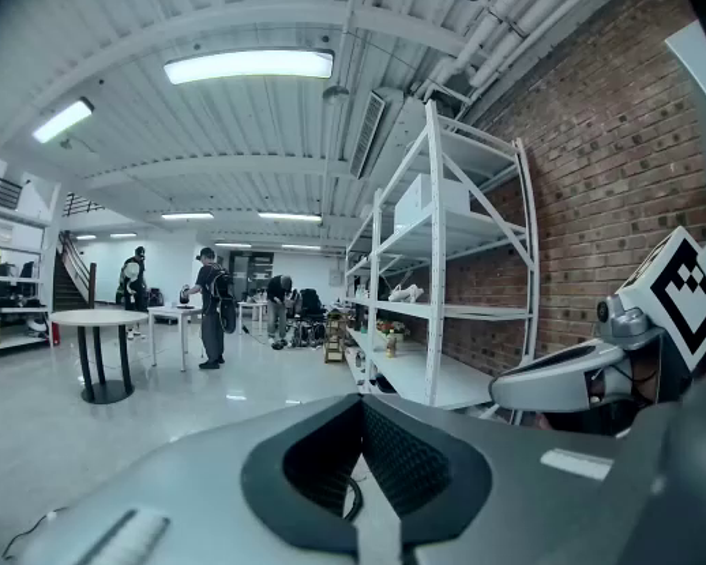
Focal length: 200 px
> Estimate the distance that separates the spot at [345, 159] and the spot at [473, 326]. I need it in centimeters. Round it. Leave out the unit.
261
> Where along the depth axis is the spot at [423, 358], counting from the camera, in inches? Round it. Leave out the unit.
57
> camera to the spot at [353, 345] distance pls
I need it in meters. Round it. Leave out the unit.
3.28
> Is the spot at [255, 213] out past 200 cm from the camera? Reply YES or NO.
YES
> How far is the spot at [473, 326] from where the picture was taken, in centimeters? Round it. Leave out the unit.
134
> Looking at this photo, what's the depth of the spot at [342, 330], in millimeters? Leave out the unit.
3386
